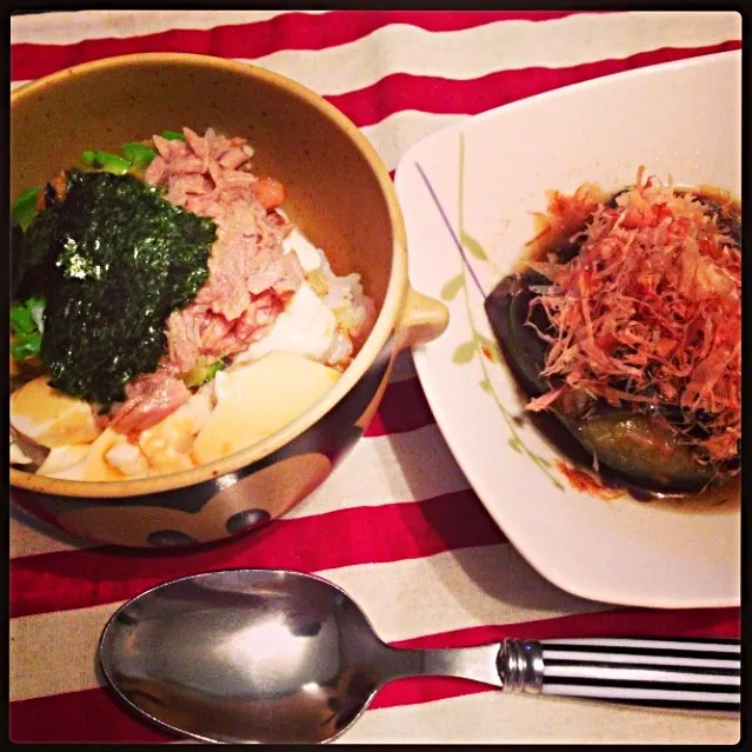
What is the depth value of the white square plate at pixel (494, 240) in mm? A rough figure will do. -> 324
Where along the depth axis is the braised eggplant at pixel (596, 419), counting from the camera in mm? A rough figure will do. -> 304
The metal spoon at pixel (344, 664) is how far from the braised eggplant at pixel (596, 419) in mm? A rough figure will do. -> 95
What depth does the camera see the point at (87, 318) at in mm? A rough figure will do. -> 265
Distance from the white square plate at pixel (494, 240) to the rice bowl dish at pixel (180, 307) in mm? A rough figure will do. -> 100
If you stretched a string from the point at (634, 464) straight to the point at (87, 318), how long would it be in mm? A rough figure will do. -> 146
